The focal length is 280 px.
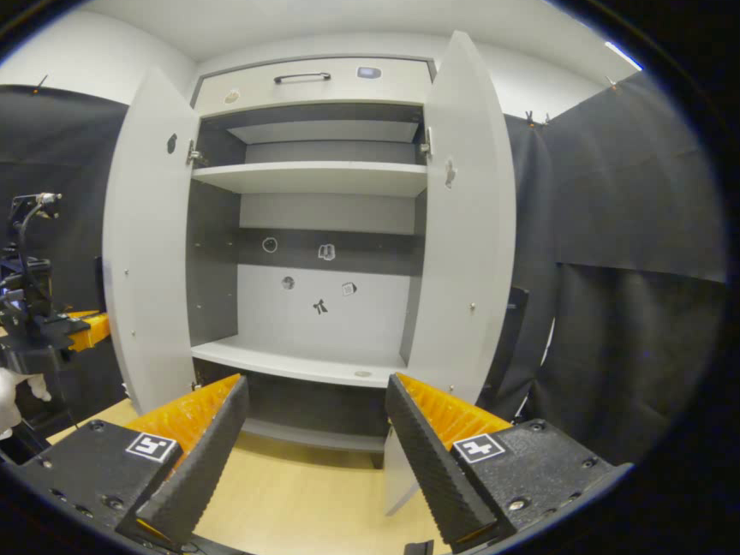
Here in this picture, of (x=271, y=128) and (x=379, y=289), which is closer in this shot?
(x=271, y=128)

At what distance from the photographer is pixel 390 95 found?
1.399ft

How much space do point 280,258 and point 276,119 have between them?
1.471 ft

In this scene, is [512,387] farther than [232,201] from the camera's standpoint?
Yes

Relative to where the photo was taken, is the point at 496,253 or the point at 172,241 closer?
the point at 496,253

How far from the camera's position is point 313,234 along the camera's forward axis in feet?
2.536

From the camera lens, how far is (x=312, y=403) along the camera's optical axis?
0.733m

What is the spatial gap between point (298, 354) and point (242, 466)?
16.98 inches

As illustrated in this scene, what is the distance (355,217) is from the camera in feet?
2.508

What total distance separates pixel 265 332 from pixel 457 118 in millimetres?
802

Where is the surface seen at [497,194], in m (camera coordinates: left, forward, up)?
(-0.102, 0.189, 0.070)

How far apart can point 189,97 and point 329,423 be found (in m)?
1.042

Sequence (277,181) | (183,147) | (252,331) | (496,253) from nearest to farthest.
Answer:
(496,253)
(183,147)
(277,181)
(252,331)

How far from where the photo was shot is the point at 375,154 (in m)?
0.714

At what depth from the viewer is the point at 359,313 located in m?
0.816

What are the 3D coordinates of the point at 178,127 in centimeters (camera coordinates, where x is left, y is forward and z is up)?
(35.2, 35.9, 34.0)

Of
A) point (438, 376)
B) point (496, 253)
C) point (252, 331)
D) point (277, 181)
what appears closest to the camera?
point (496, 253)

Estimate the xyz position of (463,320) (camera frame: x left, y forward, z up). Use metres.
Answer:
(-0.095, 0.262, -0.048)

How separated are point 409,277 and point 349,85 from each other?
1.932ft

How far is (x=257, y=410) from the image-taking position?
26.14 inches

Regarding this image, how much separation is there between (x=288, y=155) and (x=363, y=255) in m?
0.408

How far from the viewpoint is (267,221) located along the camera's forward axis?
0.755 meters

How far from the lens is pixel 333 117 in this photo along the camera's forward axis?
512 millimetres
